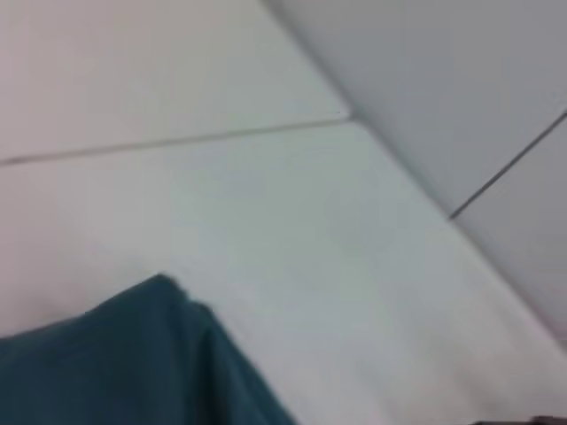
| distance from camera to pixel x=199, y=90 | 53.1 cm. |
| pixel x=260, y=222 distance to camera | 45.3 cm. |
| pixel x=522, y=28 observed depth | 58.4 cm. |
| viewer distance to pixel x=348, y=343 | 42.0 cm. |
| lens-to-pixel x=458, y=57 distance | 63.3 cm. |
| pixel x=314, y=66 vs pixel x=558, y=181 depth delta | 14.0 cm. |
